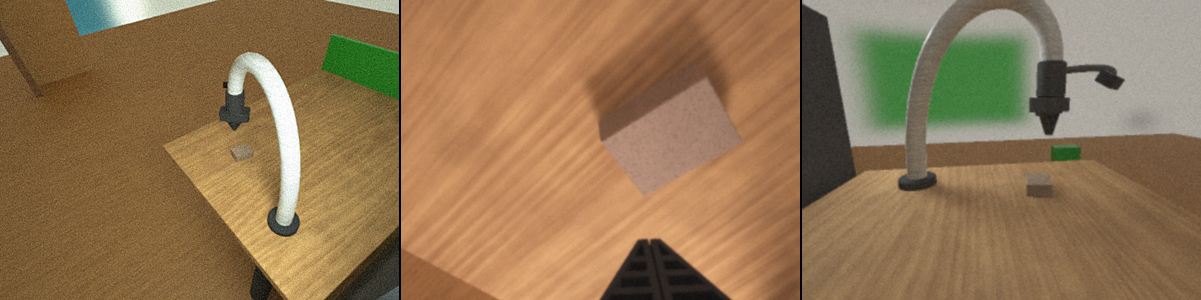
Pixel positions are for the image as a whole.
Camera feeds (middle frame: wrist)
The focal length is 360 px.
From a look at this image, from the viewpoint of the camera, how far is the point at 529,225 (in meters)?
0.284

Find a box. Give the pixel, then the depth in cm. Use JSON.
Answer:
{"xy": [668, 130], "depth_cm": 21.5}

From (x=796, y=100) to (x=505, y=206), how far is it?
217 mm

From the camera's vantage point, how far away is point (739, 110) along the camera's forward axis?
243 millimetres

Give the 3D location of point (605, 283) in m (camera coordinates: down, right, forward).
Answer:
(0.118, 0.004, 0.323)

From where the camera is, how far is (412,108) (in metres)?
0.229

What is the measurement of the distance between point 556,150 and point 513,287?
0.146 metres

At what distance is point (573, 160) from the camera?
0.256 metres

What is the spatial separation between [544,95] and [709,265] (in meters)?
0.209

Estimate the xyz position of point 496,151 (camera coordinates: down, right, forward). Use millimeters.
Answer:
(1, -72, 248)

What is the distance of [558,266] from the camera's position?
0.309 m

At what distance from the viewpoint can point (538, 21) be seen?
0.206 metres

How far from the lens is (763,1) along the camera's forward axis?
20.9cm

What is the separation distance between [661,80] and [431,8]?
140 mm

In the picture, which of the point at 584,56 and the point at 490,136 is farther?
the point at 490,136

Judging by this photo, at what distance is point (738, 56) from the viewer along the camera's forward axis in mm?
224
